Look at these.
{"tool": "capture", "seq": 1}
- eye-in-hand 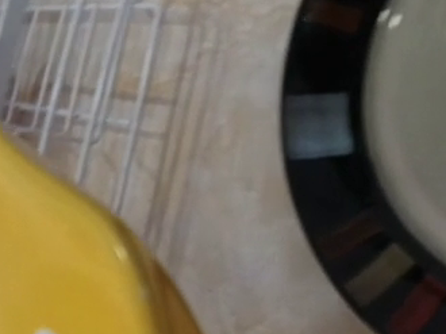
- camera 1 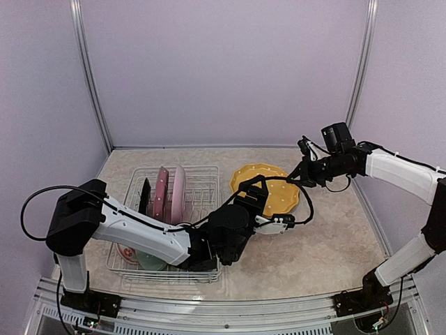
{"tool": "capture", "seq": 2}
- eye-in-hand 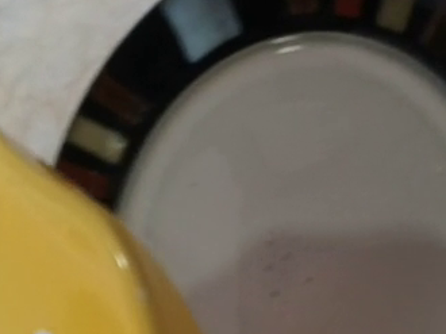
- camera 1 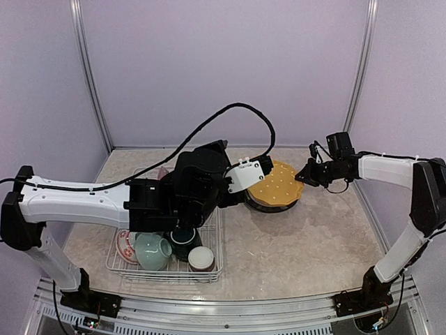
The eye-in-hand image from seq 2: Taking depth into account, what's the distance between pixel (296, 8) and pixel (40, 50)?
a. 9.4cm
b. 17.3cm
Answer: b
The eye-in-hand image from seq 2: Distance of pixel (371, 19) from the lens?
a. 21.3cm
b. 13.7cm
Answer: a
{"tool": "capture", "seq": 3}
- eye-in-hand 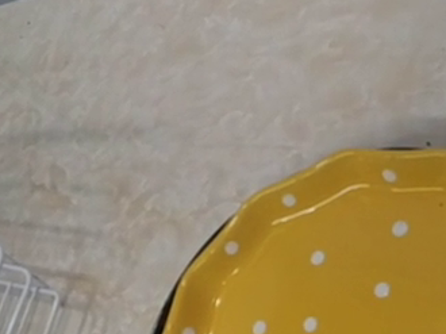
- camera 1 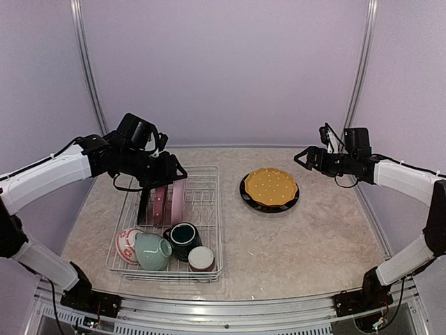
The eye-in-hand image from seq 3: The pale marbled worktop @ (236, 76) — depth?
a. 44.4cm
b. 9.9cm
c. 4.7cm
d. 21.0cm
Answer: a
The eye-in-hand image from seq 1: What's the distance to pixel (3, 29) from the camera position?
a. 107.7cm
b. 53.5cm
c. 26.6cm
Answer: c
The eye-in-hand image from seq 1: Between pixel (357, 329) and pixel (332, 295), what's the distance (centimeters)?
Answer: 1.8cm.
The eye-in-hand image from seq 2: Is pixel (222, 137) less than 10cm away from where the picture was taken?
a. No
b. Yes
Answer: a
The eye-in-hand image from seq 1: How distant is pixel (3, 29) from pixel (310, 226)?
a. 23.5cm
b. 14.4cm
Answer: b
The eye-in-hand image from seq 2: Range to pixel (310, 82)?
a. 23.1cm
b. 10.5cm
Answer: a
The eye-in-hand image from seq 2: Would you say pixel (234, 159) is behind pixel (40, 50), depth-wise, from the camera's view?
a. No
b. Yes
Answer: a
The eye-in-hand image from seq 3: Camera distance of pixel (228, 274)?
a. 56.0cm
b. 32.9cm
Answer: b
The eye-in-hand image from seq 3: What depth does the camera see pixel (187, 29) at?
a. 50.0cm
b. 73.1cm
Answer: a
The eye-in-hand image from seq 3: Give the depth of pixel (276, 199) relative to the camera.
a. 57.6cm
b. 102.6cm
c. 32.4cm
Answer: c
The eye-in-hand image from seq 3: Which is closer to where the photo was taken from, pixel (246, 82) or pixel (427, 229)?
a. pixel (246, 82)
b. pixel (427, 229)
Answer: b
